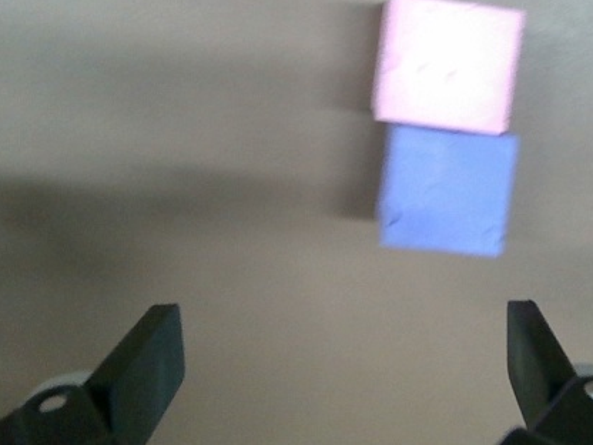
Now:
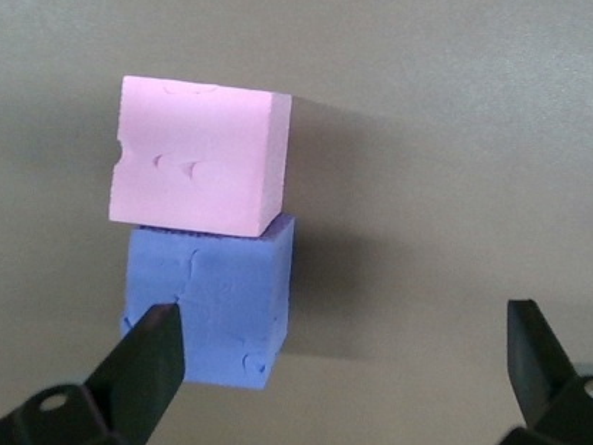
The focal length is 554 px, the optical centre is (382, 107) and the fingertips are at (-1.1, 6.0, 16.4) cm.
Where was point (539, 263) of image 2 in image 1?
out of view
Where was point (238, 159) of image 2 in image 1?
[489, 68]
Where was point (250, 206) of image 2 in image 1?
[496, 108]
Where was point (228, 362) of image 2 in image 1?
[472, 236]
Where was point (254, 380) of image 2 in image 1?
[491, 250]
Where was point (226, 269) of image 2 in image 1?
[473, 160]
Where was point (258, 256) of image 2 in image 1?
[500, 150]
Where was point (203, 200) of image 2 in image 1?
[458, 103]
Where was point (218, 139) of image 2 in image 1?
[473, 51]
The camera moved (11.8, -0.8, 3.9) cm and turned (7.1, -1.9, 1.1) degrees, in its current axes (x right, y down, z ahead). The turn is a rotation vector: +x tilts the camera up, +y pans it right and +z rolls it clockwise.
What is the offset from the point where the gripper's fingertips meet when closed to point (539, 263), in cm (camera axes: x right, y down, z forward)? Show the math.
Match in image 1: out of view, so can't triangulate
Depth by eye ~ 28.1 cm
Right of the camera = (x - centre x) * depth / focal length = (539 - 382) * 28.1 / 554 = 8.0 cm
Down from the camera = (y - centre y) * depth / focal length = (263 - 107) * 28.1 / 554 = 7.9 cm
Offset = (right, down, depth) - fingertips = (8.0, 7.9, 28.1) - (-1.1, 6.0, 16.4) = (9.1, 1.9, 11.7) cm
Would the fingertips close on that exact spot? no
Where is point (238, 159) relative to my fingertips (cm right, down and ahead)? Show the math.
Match in image 1: (489, 68)
Lens distortion: small
With the camera's turn undone = (489, 68) rotated by (-7.1, 1.9, -1.1) degrees = (508, 134)
Disparity in x = 508 - 238 = 270 px
Pixels from centre = 508 - 382 = 126 px
Depth = (focal length * move right - pixels from centre * move ahead) / disparity = (554 * 11.8 - 126 * 3.9) / 270 = (6537.2 - 491.4) / 270 = 6045.8 / 270 = 22.4 cm
Right of the camera = (x - centre x) * depth / focal length = (238 - 382) * 22.4 / 554 = -5.8 cm
Down from the camera = (y - centre y) * depth / focal length = (159 - 107) * 22.4 / 554 = 2.1 cm
Offset = (right, down, depth) - fingertips = (-5.8, 2.1, 22.4) - (-1.1, 6.0, 16.4) = (-4.7, -3.9, 6.0) cm
Would the fingertips close on that exact spot? no
